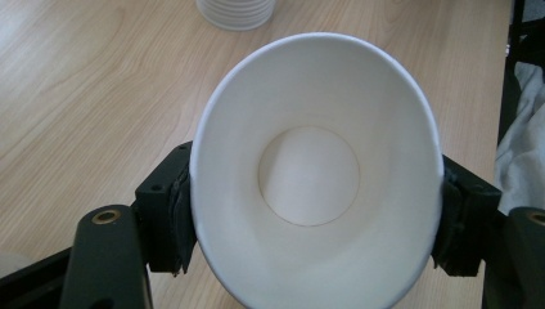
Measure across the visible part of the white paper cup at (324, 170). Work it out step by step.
Actual span ≈ 7.1 cm
Edge pixels: (190, 170), (442, 170)
Apparent span = 442 − 190 = 252 px
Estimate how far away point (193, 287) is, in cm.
17.4
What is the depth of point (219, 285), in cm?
17.7
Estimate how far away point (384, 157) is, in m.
0.100
